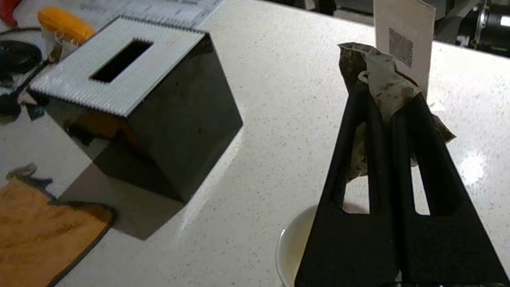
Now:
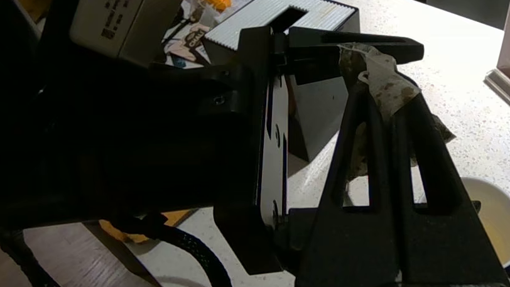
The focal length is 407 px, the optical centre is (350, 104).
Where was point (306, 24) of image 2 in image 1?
[151, 56]
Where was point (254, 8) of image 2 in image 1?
[93, 46]
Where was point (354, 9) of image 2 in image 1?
[204, 34]
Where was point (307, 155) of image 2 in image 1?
[179, 195]
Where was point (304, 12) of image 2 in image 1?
[149, 43]
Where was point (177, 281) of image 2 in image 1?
out of view
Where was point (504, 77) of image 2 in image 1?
hidden
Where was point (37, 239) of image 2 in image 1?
out of view
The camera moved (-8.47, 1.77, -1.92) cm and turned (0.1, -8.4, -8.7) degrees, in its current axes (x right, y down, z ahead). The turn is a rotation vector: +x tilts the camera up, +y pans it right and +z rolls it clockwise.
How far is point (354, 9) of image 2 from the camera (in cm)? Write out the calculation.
Match in image 1: (204, 34)
Lens distortion: small
Corrected for the turn = (204, 34) rotated by (-0.1, 8.4, 8.7) degrees = (280, 21)
Shift in x = 280 - 354 = -74 px
Pixels from centre = 280 - 350 = -70 px
Depth = (focal length × move right - pixels from centre × move ahead) / shift = (407 × (-8.47) - (-70) × (-1.92)) / (-74) = (-3447.29 - 134.4) / (-74) = -3581.69 / (-74) = 48.4 cm
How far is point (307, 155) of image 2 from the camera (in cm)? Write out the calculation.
Match in image 1: (179, 195)
Lens distortion: small
Corrected for the turn = (179, 195) rotated by (-0.1, 8.4, 8.7) degrees = (234, 170)
Shift in x = 234 - 307 = -73 px
Pixels from centre = 234 - 350 = -116 px
Depth = (focal length × move right - pixels from centre × move ahead) / shift = (407 × (-8.47) - (-116) × (-1.92)) / (-73) = (-3447.29 - 222.72) / (-73) = -3670.01 / (-73) = 50.3 cm
